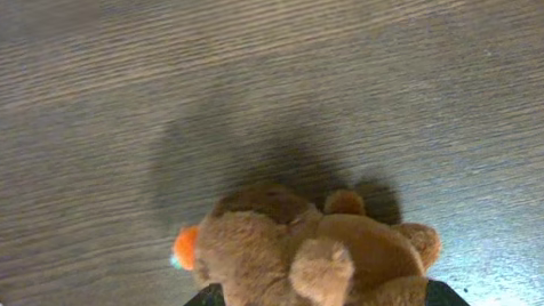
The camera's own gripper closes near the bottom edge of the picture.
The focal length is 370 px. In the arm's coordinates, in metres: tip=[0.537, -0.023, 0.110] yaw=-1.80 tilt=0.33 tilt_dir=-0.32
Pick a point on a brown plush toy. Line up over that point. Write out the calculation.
Brown plush toy: at (297, 254)
Where the gripper would land: (312, 258)
Offset right in the image: about -0.005 m
Offset up in the image: about 0.000 m
Image right, in the arm's axes = (cos(yaw), sin(yaw)) = (cos(-1.80), sin(-1.80)) = (-0.227, -0.974)
Image up, in the arm's axes = (-sin(yaw), cos(yaw)) = (0.974, -0.227)
Move = offset right * image right + offset up * image up = -0.005 * (-0.227, -0.974) + 0.000 * (0.974, -0.227) = (0.001, 0.005) m
Goal = tip + move = (0.537, -0.023) + (0.001, 0.005) = (0.538, -0.018) m
Distance to move = sqrt(0.001^2 + 0.005^2) = 0.005 m
Lined up before moving (within 0.02 m)? 0.005 < 0.02, so yes
